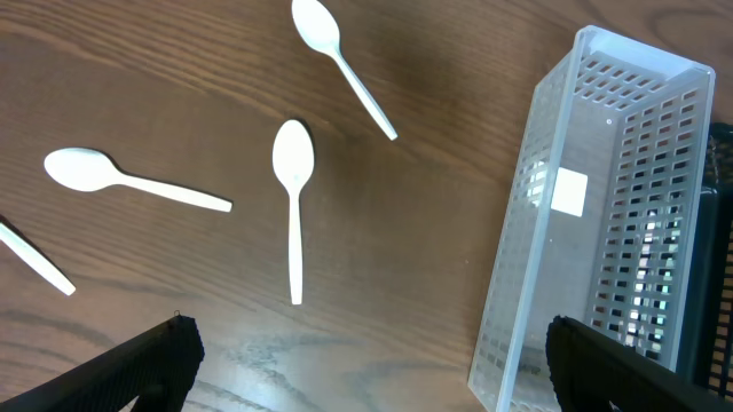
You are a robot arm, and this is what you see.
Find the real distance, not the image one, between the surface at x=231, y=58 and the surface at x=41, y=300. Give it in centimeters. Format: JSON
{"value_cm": 27.2}
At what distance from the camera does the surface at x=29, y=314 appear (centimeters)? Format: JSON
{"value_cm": 31.1}
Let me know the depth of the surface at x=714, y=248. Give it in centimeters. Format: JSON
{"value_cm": 37.7}
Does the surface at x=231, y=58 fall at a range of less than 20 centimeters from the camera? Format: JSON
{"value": false}
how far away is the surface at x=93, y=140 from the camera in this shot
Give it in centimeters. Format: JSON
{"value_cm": 33.6}
